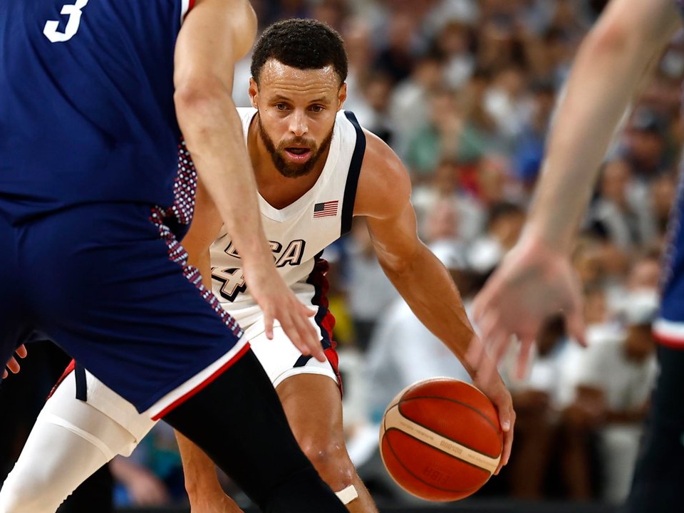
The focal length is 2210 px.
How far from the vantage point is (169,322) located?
5474mm

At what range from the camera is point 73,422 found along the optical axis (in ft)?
22.6

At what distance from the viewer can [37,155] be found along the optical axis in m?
5.52

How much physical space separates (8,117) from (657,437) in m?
1.99

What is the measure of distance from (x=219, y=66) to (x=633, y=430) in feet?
33.3

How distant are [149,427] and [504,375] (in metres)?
7.72

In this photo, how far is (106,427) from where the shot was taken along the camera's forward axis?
689 centimetres

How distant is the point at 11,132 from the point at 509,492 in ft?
30.6

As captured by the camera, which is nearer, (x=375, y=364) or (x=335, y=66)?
(x=335, y=66)

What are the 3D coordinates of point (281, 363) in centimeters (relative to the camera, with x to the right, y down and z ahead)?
(-24, 42, 872)

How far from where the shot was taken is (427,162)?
19919mm

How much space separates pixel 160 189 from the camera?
18.7ft

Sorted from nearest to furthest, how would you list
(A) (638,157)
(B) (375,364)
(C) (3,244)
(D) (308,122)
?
(C) (3,244)
(D) (308,122)
(B) (375,364)
(A) (638,157)

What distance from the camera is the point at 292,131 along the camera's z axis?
8290mm

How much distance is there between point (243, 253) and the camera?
17.6 ft

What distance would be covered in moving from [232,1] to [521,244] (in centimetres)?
201

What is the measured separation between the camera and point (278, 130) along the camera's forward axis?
8384 mm

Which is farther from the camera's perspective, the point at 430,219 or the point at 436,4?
the point at 436,4

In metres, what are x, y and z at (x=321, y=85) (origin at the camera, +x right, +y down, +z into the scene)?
(-0.08, -0.64, 8.31)

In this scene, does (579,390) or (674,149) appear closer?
(579,390)

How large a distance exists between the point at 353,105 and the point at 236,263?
11.4 m

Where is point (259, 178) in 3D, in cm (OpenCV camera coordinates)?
(-33, -31, 874)

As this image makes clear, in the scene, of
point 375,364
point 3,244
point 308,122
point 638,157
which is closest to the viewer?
point 3,244
